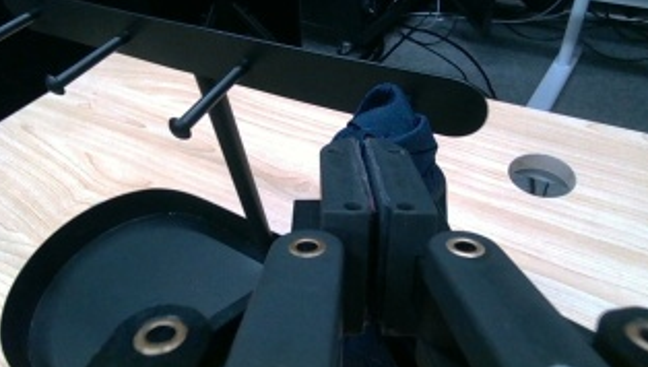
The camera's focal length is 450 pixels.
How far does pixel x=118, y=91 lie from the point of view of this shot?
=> About 519 millimetres.
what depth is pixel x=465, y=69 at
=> About 1574 millimetres.
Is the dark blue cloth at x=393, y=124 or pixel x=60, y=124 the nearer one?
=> The dark blue cloth at x=393, y=124.
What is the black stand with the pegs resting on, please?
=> A light wood-grain tabletop
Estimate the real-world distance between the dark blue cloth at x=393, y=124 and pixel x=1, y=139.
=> About 512 millimetres.
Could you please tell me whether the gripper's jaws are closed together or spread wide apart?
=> Closed together
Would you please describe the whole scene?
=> A black robotic gripper reaches over a light wood-grain tabletop, with some dark blue fabric at its tips. A black stand with a row of pegs and a rounded tray-like base is on the table, and there is a round hole in the tabletop to the right. Cables and a pale table leg can be seen in the background.
